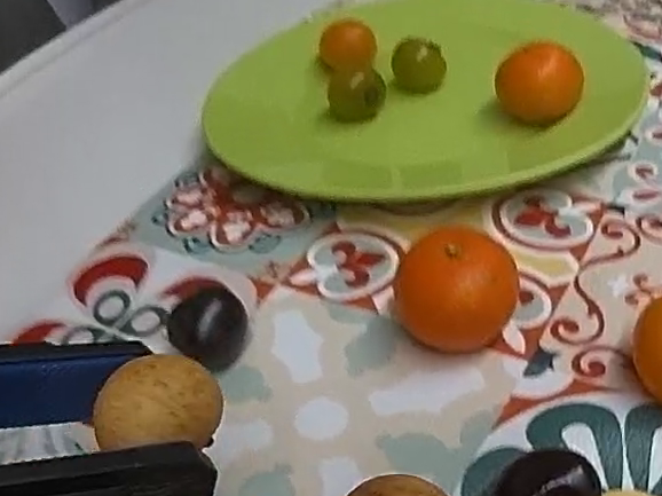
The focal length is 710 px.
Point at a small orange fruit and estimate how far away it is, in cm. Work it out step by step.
Location: (457, 278)
Edges: (456, 226), (456, 352)
Size in the image = 352 - 226 = 126 px
Physical size ≈ 3.9 cm
Distance = focal length · physical size / size in the image = 710 · 3.9 / 126 = 22.0 cm
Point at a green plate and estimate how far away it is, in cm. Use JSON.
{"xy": [444, 144], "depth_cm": 30.6}
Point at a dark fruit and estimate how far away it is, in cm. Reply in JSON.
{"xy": [210, 325], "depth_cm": 22.6}
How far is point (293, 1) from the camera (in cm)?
48.8
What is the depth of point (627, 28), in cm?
38.9
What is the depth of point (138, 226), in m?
0.304
